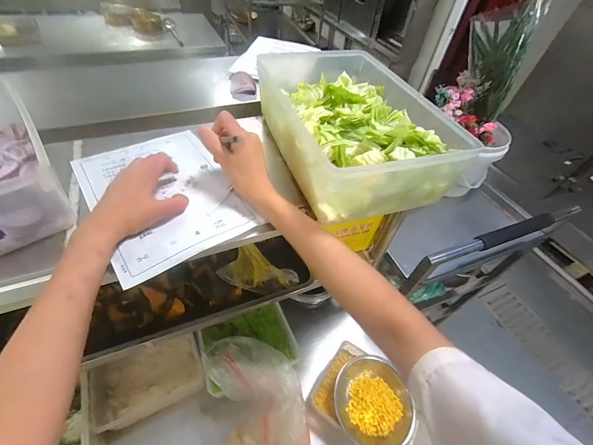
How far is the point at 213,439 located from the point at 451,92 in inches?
51.02

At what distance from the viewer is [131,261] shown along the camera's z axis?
1.188ft

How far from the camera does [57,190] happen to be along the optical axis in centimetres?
35.6

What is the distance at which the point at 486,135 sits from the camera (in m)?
0.975

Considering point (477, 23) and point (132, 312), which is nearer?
point (132, 312)

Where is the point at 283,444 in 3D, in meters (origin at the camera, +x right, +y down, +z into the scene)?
(-0.028, 0.486, 0.613)

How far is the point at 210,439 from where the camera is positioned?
2.330 feet

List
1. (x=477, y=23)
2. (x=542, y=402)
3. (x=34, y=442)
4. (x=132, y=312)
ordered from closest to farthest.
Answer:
(x=34, y=442), (x=132, y=312), (x=477, y=23), (x=542, y=402)

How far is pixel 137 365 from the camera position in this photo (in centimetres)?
76.3

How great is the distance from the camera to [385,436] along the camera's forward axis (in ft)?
2.321

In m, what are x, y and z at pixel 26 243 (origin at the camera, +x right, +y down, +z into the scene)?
(-0.346, 0.027, 0.359)

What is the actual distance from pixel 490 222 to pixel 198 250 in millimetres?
1099

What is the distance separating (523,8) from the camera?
836 millimetres

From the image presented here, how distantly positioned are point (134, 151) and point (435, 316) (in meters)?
1.512

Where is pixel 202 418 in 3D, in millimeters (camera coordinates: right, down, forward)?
(-245, 509, 728)

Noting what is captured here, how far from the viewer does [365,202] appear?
413 mm

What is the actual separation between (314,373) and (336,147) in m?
0.837

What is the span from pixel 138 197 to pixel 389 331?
0.361 m

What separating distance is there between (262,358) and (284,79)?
0.657 m

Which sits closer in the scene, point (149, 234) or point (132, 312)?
point (149, 234)

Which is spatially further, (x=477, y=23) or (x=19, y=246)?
(x=477, y=23)

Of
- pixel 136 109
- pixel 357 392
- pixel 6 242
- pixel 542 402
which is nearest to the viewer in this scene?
pixel 6 242

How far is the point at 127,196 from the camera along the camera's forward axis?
367mm
